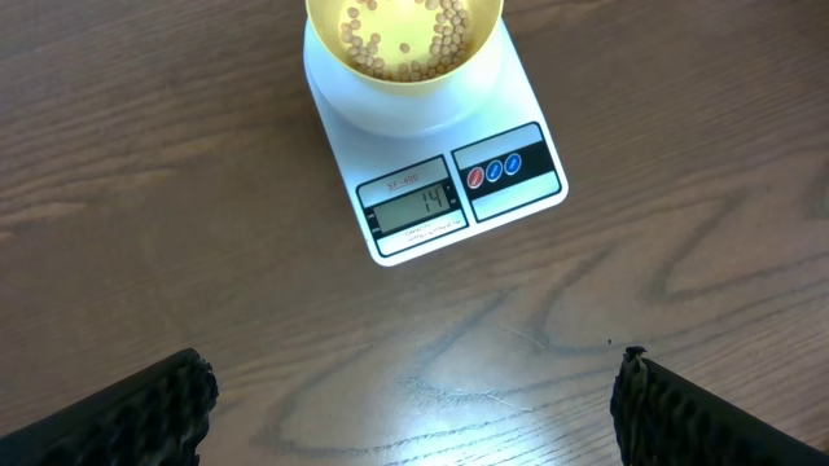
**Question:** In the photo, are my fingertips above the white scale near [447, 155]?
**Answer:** Nope

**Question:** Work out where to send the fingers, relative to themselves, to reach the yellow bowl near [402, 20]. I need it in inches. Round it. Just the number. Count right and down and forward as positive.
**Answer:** (0, -3, 10)

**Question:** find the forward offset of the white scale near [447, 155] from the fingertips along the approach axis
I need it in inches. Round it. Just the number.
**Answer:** 9

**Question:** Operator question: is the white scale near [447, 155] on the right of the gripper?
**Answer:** Yep

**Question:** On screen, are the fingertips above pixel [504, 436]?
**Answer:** Yep

